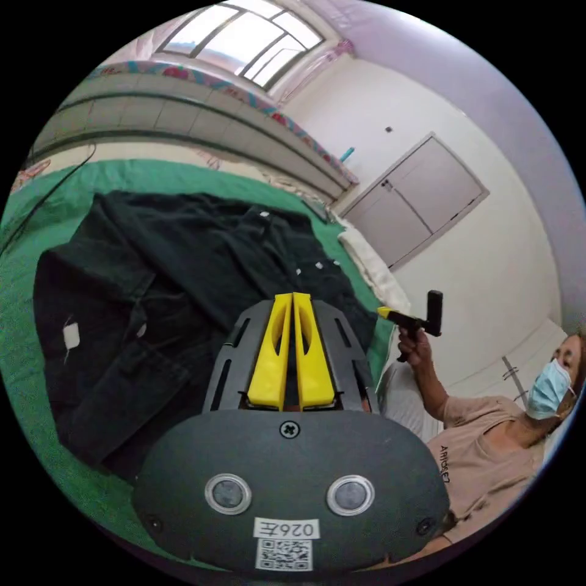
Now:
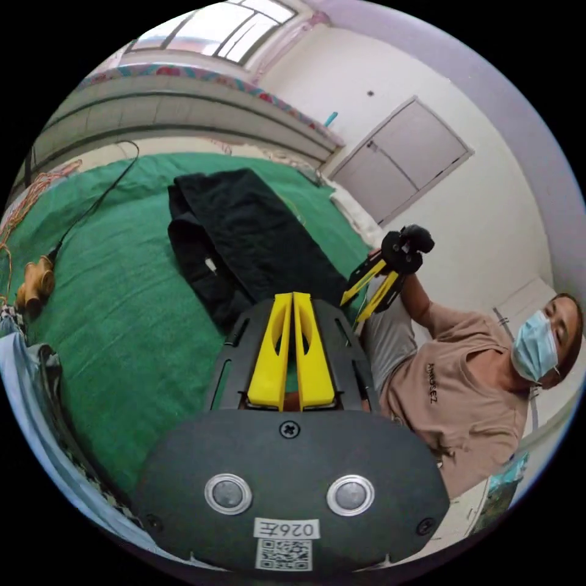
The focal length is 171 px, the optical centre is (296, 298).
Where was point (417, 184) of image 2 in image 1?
[431, 227]
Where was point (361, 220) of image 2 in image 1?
[373, 267]
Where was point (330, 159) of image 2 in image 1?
[343, 196]
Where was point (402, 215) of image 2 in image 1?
[414, 260]
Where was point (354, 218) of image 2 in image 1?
[366, 266]
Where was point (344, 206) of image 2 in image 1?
[354, 249]
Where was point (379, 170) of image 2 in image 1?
[392, 211]
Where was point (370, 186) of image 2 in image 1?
[382, 228]
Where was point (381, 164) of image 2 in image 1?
[395, 205]
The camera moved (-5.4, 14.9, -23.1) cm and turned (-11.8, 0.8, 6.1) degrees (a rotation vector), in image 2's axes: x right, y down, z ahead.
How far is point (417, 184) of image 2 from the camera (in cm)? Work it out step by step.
Same point in image 1: (431, 227)
Lens distortion: too large to triangulate
Depth ≈ 186.4 cm
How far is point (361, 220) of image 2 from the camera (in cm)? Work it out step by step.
Same point in image 1: (373, 267)
Lens distortion: too large to triangulate
Depth ≈ 106.7 cm
